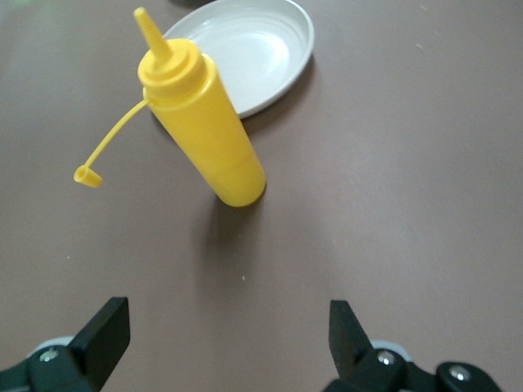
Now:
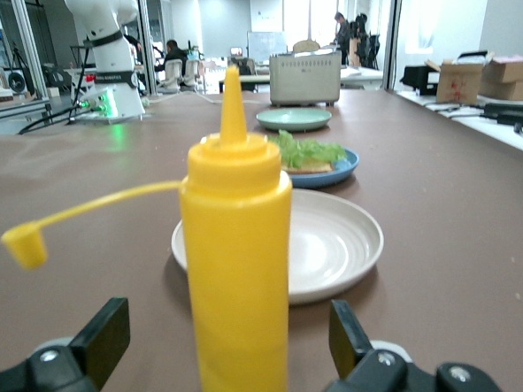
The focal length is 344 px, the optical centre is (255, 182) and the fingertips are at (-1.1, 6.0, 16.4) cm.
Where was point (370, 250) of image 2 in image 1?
[304, 40]
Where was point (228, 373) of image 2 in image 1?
[225, 180]
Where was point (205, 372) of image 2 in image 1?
[212, 184]
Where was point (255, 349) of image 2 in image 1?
[234, 164]
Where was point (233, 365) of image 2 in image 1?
[226, 176]
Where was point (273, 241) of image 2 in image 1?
[220, 110]
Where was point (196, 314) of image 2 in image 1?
[194, 163]
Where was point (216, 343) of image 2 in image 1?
[212, 170]
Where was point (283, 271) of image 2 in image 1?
[233, 119]
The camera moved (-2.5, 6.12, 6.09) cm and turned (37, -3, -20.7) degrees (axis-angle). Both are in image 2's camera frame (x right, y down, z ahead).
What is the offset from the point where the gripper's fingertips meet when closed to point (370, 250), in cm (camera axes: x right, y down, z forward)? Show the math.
Match in image 1: (304, 40)
Lens distortion: small
Corrected for the turn = (304, 40) rotated by (-37, 3, 20.7) degrees = (327, 296)
Disparity in y = 296 - 250 = 46 px
Pixels from centre = 296 - 182 = 114 px
Depth = (focal length * move down - pixels from centre * move ahead) / disparity = (344 * 6.12 - 114 * 6.09) / 46 = (2105.28 - 694.26) / 46 = 1411.02 / 46 = 30.7 cm
Right of the camera = (x - centre x) * depth / focal length = (370 - 255) * 30.7 / 344 = 10.3 cm
Down from the camera = (y - centre y) * depth / focal length = (250 - 182) * 30.7 / 344 = 6.1 cm
Offset = (right, down, depth) - fingertips = (10.3, 6.1, 30.7) - (-1.1, 6.0, 16.4) = (11.4, 0.1, 14.3) cm
Would the fingertips close on that exact spot? no
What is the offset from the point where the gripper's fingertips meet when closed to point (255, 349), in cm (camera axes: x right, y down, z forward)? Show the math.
Match in image 1: (234, 164)
Lens distortion: small
Corrected for the turn = (234, 164) rotated by (-37, 3, 20.7) degrees = (213, 403)
Disparity in y = 403 - 349 = 54 px
Pixels from centre = 403 - 182 = 221 px
Depth = (focal length * move down - pixels from centre * move ahead) / disparity = (344 * 6.12 - 221 * 6.09) / 54 = (2105.28 - 1345.89) / 54 = 759.39 / 54 = 14.1 cm
Right of the camera = (x - centre x) * depth / focal length = (255 - 255) * 14.1 / 344 = 0.0 cm
Down from the camera = (y - centre y) * depth / focal length = (349 - 182) * 14.1 / 344 = 6.8 cm
Offset = (right, down, depth) - fingertips = (0.0, 6.8, 14.1) - (-1.1, 6.0, 16.4) = (1.1, 0.8, -2.3) cm
Would the fingertips close on that exact spot? yes
